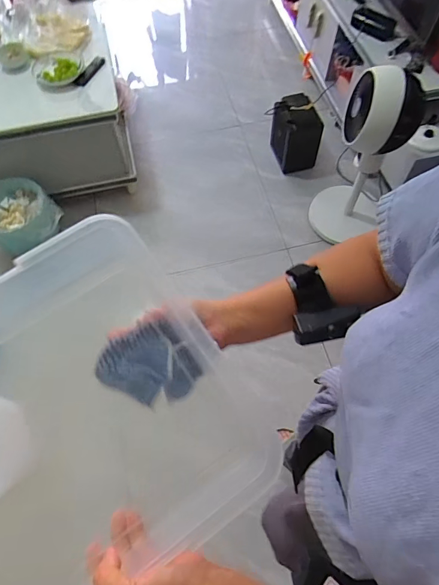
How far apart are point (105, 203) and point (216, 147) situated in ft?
2.116

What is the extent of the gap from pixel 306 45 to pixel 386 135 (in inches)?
42.01

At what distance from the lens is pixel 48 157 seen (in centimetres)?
169.9

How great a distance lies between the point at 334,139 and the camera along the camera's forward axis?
6.092 ft

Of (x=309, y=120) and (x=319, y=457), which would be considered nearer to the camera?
(x=319, y=457)

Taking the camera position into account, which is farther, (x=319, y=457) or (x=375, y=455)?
(x=319, y=457)

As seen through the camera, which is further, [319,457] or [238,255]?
[238,255]

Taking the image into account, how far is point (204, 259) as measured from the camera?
1.716 metres

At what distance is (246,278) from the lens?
1672mm

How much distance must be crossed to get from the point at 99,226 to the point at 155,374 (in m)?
0.171

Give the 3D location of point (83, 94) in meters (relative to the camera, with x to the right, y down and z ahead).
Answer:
(-0.575, -0.838, 1.649)

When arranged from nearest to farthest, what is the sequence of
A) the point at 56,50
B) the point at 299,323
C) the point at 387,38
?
the point at 299,323 → the point at 387,38 → the point at 56,50

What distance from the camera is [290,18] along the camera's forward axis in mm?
1985

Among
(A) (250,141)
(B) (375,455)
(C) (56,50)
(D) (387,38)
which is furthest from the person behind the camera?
(A) (250,141)

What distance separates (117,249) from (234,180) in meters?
1.642

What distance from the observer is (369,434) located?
0.308 m

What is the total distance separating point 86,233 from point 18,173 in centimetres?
159.3

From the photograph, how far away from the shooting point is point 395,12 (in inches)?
57.94

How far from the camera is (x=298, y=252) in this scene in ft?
5.573

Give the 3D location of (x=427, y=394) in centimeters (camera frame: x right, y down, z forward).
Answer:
(13.7, 6.7, 25.6)

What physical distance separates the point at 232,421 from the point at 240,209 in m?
1.070

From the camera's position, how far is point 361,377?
0.332 m

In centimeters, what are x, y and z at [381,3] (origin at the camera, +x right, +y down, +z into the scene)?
(61.5, -109.7, 147.8)
